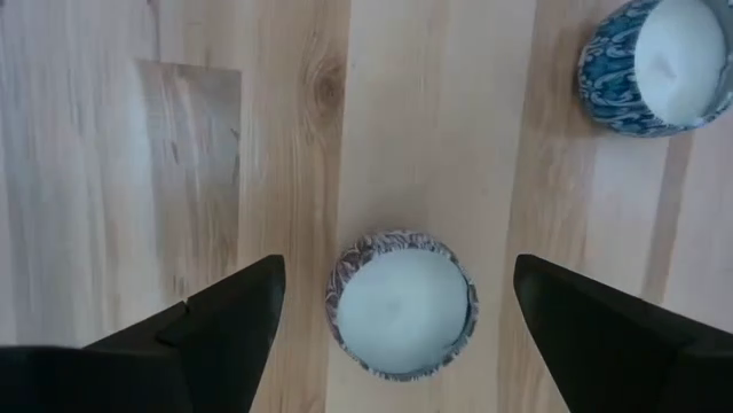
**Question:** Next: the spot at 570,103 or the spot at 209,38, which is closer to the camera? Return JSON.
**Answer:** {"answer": "spot at 209,38"}

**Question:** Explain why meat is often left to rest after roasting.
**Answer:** Resting lets the juices settle back through the meat, so less is lost when it is carved.

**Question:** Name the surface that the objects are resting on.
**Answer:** A light wooden surface

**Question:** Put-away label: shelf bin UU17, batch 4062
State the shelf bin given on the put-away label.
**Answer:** The shelf bin is UU17.

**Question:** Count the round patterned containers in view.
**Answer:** There are two round patterned containers.

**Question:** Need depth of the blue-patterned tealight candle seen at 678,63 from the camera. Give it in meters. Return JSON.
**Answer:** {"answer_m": 0.157}

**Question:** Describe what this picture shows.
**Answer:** Two round, patterned containers filled with what looks like white candle wax sit on a wooden surface, with a black gripper finger on either side of the nearer one.

